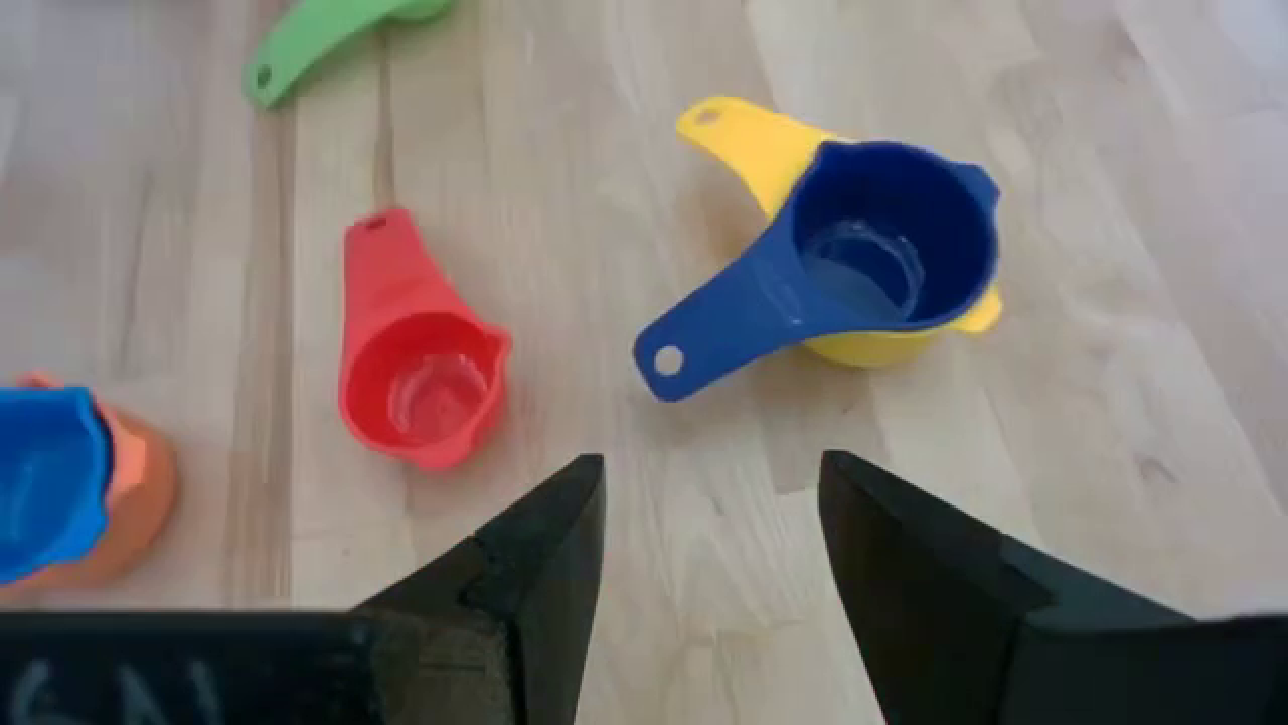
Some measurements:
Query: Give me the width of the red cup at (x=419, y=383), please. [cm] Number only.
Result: 6.2
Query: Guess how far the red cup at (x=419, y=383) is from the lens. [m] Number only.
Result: 0.257
